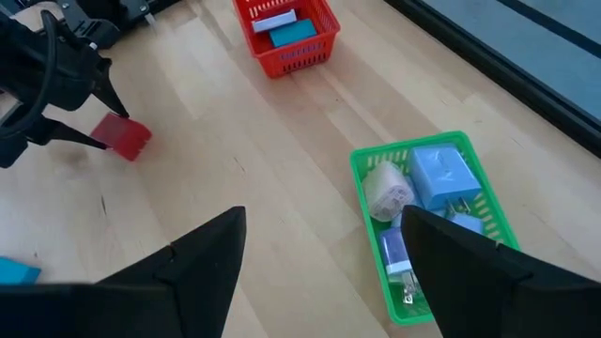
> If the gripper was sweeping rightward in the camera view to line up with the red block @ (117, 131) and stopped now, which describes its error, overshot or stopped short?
overshot
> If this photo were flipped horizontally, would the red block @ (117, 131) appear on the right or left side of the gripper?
right
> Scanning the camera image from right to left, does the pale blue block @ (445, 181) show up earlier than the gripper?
yes
